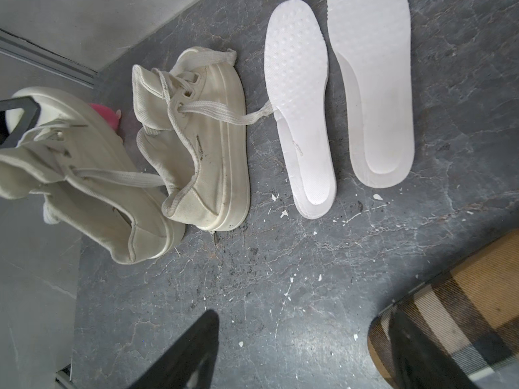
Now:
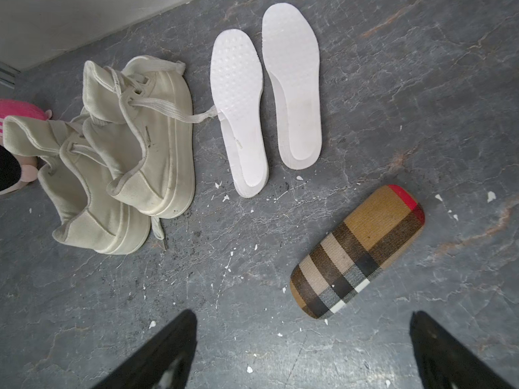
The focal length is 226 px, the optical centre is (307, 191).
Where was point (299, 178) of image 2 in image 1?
[376, 196]
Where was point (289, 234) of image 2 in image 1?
[363, 268]
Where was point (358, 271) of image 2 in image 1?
[476, 355]
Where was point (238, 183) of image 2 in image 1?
[298, 198]
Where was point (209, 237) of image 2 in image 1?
[266, 257]
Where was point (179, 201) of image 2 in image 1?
[234, 216]
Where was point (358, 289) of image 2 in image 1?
[473, 378]
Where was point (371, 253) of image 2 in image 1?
[501, 333]
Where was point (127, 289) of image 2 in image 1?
[190, 296]
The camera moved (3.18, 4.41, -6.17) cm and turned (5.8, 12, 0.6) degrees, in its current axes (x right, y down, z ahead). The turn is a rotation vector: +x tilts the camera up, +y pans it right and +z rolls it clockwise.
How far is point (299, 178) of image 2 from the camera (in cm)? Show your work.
Match in image 1: (376, 196)
Lens distortion: small
With the camera's turn undone = (376, 196) rotated by (-5.8, -12, -0.6) degrees = (327, 218)
Disparity in y = 218 - 178 = 40 px
Pixels from centre = 218 - 191 = 27 px
Depth = (focal length * move down - pixels from centre * move ahead) / disparity = (226 * 4.41 - 27 * (-6.17)) / 40 = (996.66 - (-166.59)) / 40 = 1163.25 / 40 = 29.1 cm
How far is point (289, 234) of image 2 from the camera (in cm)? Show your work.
Match in image 1: (363, 268)
Lens distortion: small, but non-square pixels can throw off triangulation
Depth by eye ~ 28.6 cm
